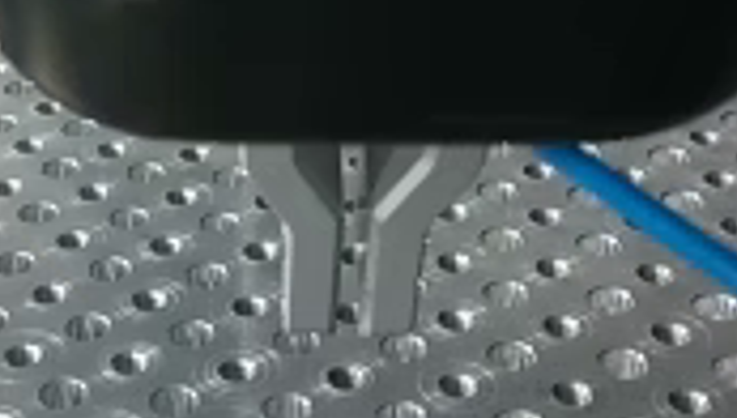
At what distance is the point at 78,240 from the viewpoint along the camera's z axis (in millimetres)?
270

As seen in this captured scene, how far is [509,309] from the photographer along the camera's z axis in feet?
0.84

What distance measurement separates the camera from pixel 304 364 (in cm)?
23.8

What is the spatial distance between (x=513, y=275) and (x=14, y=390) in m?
0.10

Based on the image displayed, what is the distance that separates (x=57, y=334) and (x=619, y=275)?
113 millimetres

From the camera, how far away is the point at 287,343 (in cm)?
24.2

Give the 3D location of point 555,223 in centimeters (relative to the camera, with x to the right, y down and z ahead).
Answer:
(4.0, 0.3, 28.3)

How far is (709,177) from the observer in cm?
30.3

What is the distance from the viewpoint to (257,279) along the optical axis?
0.854ft

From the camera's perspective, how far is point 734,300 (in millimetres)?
261

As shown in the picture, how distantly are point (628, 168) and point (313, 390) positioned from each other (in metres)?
0.11

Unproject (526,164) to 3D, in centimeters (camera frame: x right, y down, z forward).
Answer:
(3.6, -1.0, 30.4)

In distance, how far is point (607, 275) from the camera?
0.27m

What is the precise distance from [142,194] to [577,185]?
9.7 centimetres

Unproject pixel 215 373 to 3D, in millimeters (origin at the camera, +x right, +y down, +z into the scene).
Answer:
(-28, 30, 234)

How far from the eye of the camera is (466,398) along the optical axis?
0.758ft
